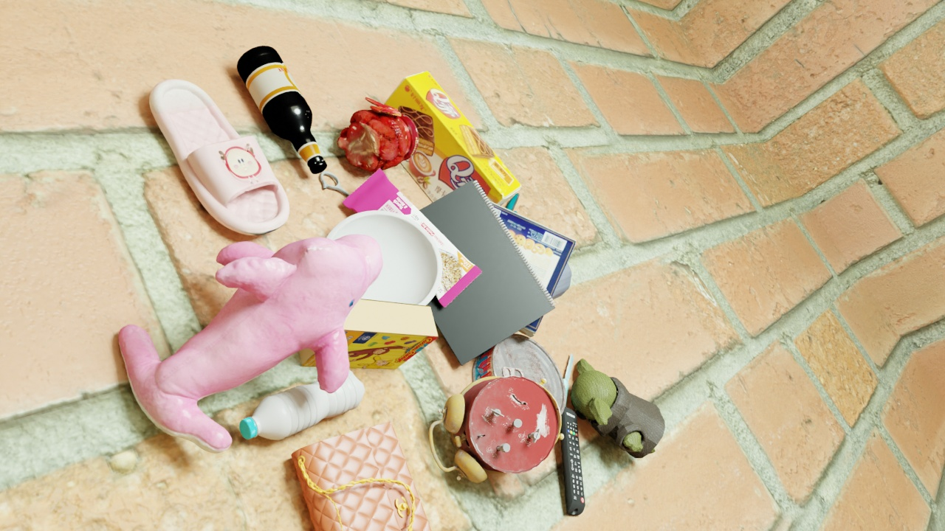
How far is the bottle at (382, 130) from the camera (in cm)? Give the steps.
Opposite edges: (350, 118), (410, 157)
Actual size ~ 10.1 cm
Apparent size = sqrt((410 - 350)**2 + (157 - 118)**2) = 72 px
Focal length ~ 680 px
Depth = focal length * actual size / apparent size = 680 * 10.1 / 72 = 95.4 cm
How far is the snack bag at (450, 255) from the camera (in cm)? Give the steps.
Opposite edges: (360, 185), (463, 290)
Actual size ~ 19.3 cm
Apparent size = sqrt((463 - 360)**2 + (290 - 185)**2) = 147 px
Depth = focal length * actual size / apparent size = 680 * 19.3 / 147 = 89.3 cm
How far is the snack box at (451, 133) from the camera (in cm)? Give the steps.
Opposite edges: (405, 77), (513, 209)
Actual size ~ 25.7 cm
Apparent size = sqrt((513 - 405)**2 + (209 - 77)**2) = 171 px
Depth = focal length * actual size / apparent size = 680 * 25.7 / 171 = 102.2 cm
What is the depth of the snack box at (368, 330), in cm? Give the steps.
Opposite edges: (300, 363), (431, 309)
Actual size ~ 15.9 cm
Apparent size = sqrt((431 - 300)**2 + (363 - 309)**2) = 142 px
Depth = focal length * actual size / apparent size = 680 * 15.9 / 142 = 76.1 cm
